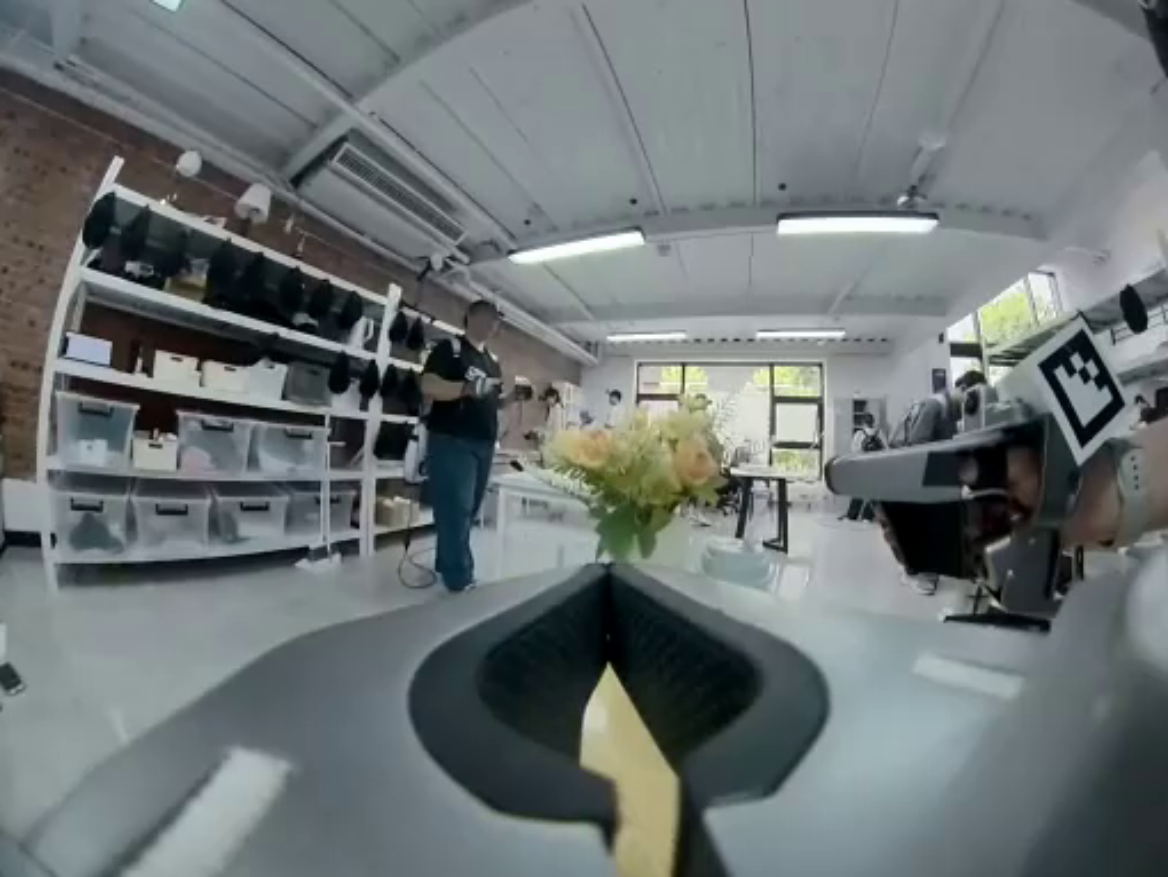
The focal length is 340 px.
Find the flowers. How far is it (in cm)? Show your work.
Pixel: (633, 468)
Edge pixels: (585, 500), (723, 458)
Size in the image = √((723 - 585)² + (500 - 458)²) = 144 px
True size ≈ 12.8 cm
Depth = focal length × true size / size in the image = 340 × 12.8 / 144 = 30.2 cm
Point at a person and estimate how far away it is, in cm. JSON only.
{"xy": [456, 433], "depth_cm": 191.3}
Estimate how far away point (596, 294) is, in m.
4.641
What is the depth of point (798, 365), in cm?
492.7
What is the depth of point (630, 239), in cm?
258.2
